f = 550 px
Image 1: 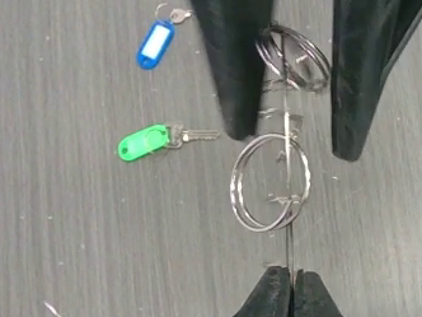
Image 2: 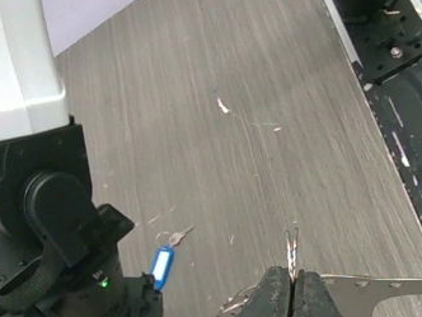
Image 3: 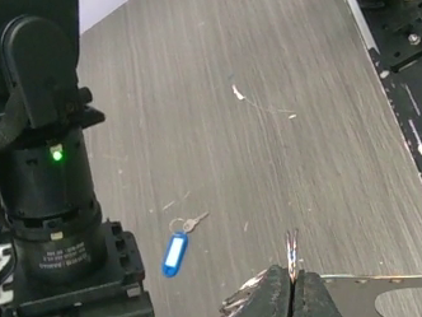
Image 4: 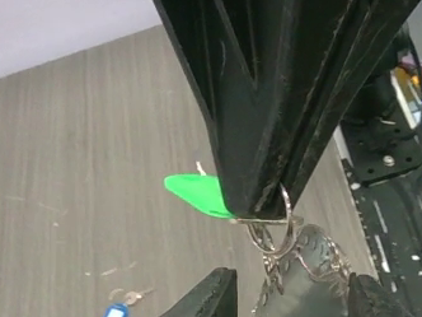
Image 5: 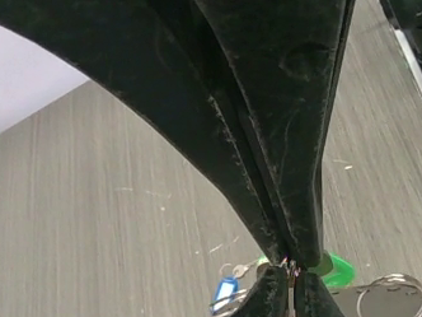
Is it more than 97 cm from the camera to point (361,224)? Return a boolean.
False
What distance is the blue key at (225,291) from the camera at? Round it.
Around 57 cm.
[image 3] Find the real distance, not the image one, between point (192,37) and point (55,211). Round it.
Around 44 cm.
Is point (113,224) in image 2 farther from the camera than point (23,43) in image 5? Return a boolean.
False
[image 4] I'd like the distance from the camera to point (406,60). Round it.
Around 63 cm.
